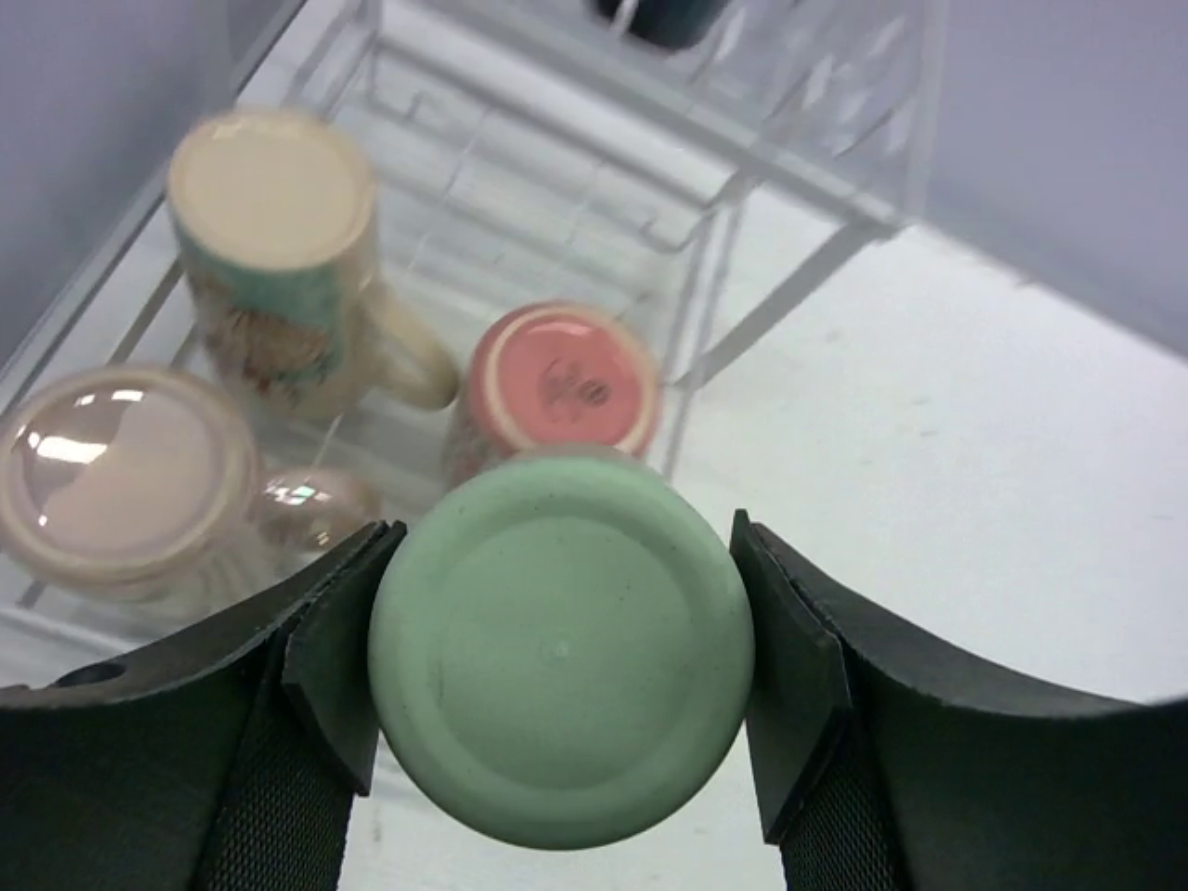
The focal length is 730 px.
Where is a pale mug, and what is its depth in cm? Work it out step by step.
Location: (121, 474)
Endpoints: (109, 600), (233, 404)
Size in the image = sqrt((233 - 109)^2 + (600 - 404)^2) = 232 px
Physical size: about 7.9 cm
Depth = focal length * physical size / size in the image = 730 * 7.9 / 232 = 24.9 cm
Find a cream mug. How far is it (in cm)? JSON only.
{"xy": [279, 242], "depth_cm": 27.1}
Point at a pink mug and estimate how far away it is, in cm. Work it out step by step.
Location: (557, 381)
Endpoints: (464, 398), (656, 368)
Size in the image = sqrt((656 - 464)^2 + (398 - 368)^2) = 194 px
Physical size: about 8.7 cm
Depth = focal length * physical size / size in the image = 730 * 8.7 / 194 = 32.7 cm
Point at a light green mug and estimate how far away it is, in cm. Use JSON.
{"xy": [561, 650], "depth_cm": 11.5}
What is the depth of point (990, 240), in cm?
68.6
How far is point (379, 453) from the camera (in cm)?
43.9
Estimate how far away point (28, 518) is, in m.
0.236
